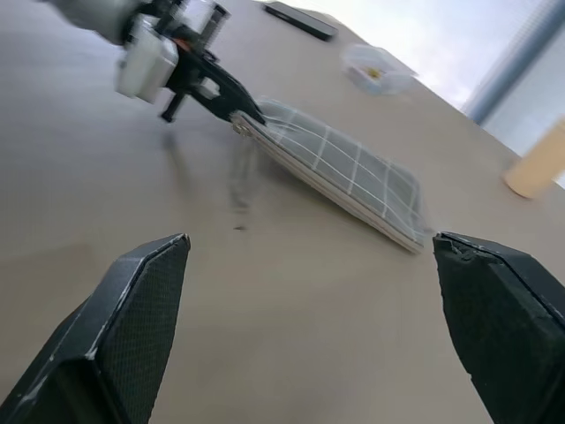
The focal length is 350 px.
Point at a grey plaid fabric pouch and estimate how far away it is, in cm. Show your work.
Position in the image: (372, 187)
Endpoints: (266, 120), (424, 220)
Size in the image = sqrt((424 - 266)^2 + (220 - 120)^2) = 187 px
Physical size ≈ 20.2 cm
Distance from the camera = focal length * physical size / size in the image = 350 * 20.2 / 187 = 37.8 cm
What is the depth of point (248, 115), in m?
0.322
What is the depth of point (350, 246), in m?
0.316
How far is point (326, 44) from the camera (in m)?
0.759
